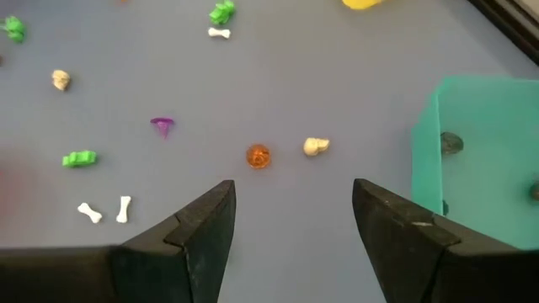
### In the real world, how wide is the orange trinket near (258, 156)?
2.3 cm

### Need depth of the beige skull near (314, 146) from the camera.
25.3 cm

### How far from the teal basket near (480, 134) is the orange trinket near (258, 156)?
20.5 cm

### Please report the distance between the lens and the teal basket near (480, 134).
24.9 cm

